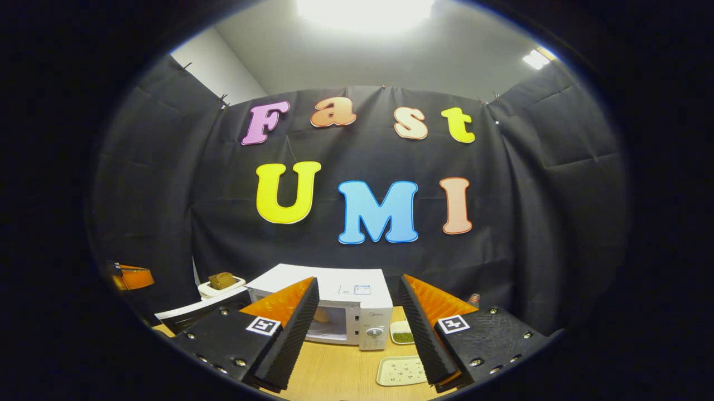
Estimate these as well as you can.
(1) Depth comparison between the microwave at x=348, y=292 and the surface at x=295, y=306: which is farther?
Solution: microwave at x=348, y=292
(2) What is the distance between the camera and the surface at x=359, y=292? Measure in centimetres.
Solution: 45.5
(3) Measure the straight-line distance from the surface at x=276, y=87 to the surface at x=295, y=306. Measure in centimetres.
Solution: 264.8
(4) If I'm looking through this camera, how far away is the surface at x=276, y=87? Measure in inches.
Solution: 66.4
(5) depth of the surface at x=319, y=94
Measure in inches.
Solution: 32.6
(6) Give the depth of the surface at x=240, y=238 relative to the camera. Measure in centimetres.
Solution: 69.6
